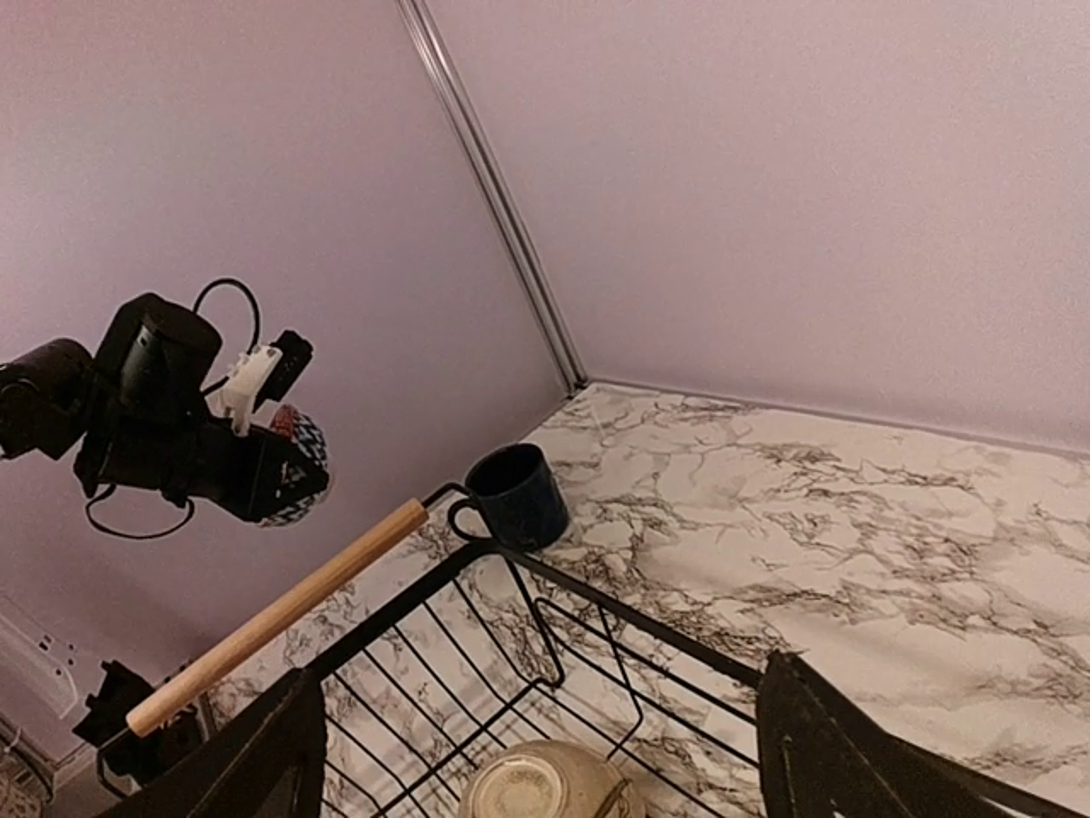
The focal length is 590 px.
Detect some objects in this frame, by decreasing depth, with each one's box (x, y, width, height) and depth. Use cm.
dark blue mug: [448, 443, 123, 109], 56.6 cm
black wire dish rack: [111, 542, 969, 276], 50.5 cm
beige round bowl: [458, 741, 187, 77], 28.6 cm

